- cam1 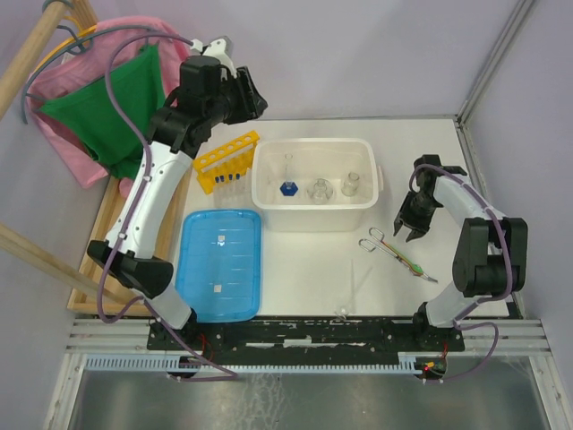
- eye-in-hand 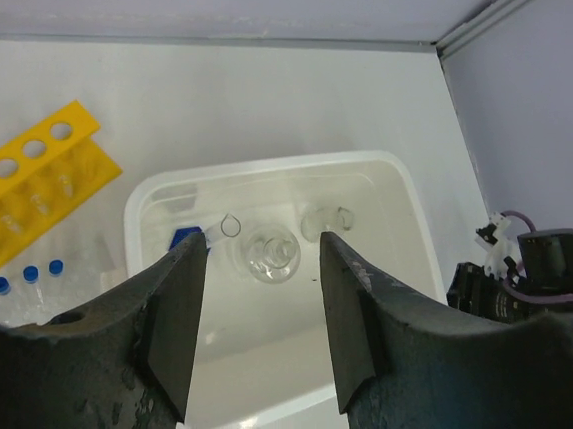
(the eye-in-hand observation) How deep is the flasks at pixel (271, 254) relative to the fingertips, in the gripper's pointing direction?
17.0 cm
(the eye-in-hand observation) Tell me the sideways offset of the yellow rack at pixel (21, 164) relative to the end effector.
left 24.1 cm
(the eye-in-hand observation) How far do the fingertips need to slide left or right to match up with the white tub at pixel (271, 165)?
right 0.8 cm
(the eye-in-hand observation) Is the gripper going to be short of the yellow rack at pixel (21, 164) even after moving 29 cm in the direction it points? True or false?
false
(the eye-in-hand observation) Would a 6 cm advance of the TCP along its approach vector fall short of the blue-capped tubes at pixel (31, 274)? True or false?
true
